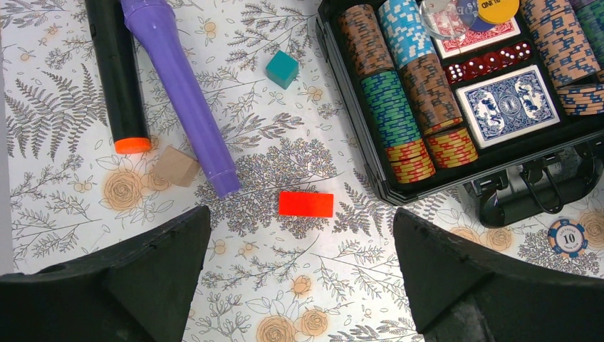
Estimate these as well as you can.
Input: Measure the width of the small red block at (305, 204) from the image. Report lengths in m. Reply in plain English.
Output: A grasp on the small red block at (305, 204) requires a jaw opening of about 0.025 m.
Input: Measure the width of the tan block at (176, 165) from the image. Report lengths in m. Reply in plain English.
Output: A grasp on the tan block at (176, 165) requires a jaw opening of about 0.038 m.
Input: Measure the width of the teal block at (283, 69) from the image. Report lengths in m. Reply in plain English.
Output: A grasp on the teal block at (283, 69) requires a jaw opening of about 0.031 m.
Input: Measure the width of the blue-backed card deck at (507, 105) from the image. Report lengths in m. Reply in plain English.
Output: A grasp on the blue-backed card deck at (507, 105) requires a jaw opening of about 0.065 m.
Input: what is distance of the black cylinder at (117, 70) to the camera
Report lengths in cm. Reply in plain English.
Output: The black cylinder at (117, 70) lies at roughly 30.6 cm from the camera.
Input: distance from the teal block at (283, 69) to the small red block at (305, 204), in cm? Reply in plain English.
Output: Taking depth into account, the teal block at (283, 69) and the small red block at (305, 204) are 13.9 cm apart.
